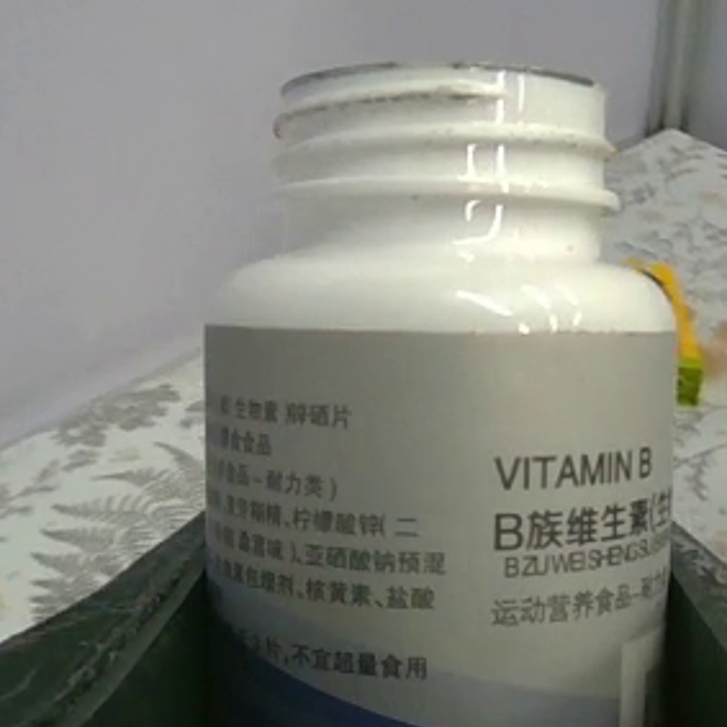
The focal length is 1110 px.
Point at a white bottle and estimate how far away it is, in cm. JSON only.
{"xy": [435, 350], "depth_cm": 9.6}
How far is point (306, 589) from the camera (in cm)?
10.1
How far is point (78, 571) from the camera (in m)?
0.602
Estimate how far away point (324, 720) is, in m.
0.101
